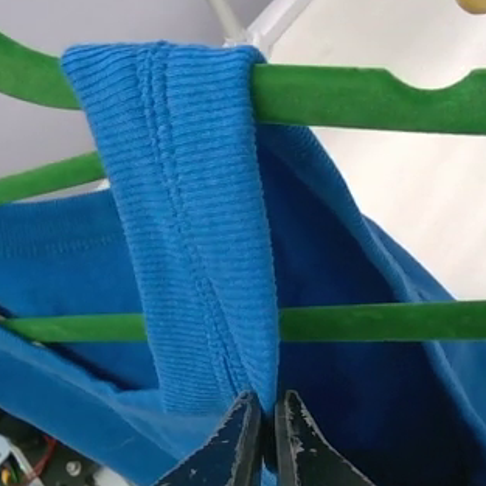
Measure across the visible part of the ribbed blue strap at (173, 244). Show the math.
Real span ≈ 9.6 cm
Edge pixels: (160, 43), (184, 412)
Apparent span = √((184 - 160)² + (412 - 43)²) = 370 px
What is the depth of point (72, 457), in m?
0.582
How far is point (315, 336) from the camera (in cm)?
16.7
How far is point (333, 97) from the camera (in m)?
0.121
